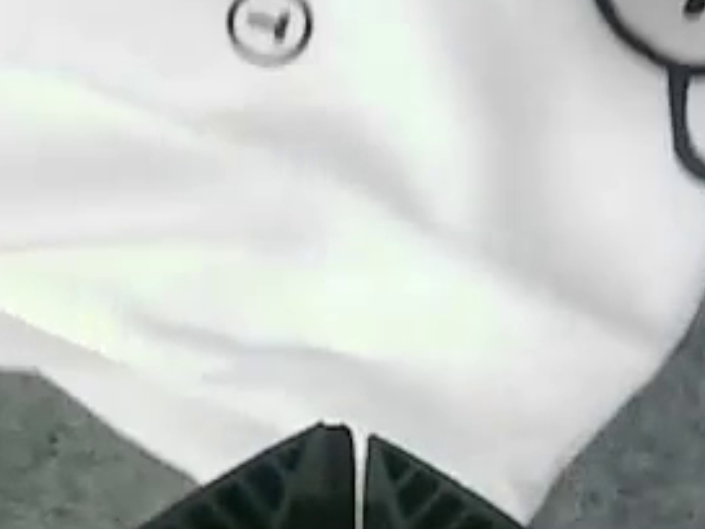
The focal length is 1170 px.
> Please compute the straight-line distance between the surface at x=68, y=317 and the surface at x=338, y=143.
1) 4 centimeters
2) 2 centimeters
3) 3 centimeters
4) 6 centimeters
4)
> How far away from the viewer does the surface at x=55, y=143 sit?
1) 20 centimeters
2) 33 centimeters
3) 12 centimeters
1)
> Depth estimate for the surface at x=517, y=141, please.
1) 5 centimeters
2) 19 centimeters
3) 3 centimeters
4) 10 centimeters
2)
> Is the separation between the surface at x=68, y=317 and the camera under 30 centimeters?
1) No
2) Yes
2)
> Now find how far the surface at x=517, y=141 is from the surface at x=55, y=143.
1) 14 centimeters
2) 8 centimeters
2)
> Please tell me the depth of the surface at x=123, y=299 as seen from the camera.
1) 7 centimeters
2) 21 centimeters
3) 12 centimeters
2)
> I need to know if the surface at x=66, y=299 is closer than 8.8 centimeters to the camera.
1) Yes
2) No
2)
